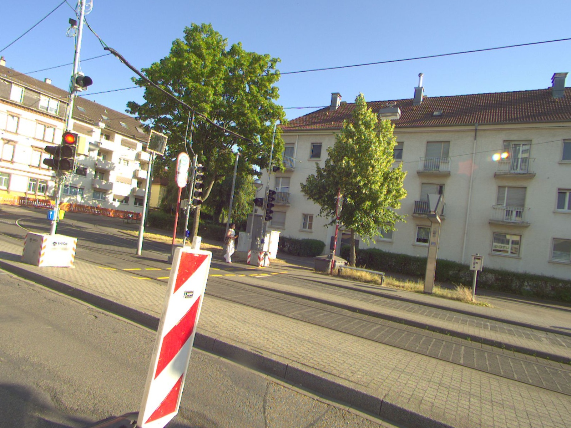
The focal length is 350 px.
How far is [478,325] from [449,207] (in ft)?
54.7

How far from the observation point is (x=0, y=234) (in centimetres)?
1304

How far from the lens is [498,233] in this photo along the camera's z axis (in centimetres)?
2301

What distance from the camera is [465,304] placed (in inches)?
469

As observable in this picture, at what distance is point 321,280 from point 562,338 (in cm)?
696

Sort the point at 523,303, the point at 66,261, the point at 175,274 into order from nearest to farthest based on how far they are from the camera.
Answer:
1. the point at 66,261
2. the point at 175,274
3. the point at 523,303

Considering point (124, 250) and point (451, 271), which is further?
point (451, 271)

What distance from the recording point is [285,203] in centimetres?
2950

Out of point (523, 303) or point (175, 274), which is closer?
point (175, 274)

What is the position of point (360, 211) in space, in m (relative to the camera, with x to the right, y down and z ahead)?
(3.14, -0.10, 14.95)

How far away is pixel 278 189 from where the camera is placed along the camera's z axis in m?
30.8

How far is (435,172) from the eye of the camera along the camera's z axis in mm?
24294

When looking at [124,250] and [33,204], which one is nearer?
[124,250]

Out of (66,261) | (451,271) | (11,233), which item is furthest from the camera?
(451,271)

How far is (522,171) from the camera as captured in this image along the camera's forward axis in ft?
75.1

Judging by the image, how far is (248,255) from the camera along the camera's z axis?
15349 millimetres

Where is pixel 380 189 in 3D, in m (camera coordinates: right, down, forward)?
(4.09, -1.02, 15.44)

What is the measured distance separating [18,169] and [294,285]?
44.6 meters

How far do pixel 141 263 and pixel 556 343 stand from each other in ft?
37.0

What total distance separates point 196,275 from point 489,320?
27.6 ft

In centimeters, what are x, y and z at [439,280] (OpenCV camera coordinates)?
(879, 366, 2037)

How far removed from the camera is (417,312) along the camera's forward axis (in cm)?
967

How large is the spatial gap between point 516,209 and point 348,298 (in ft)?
58.5
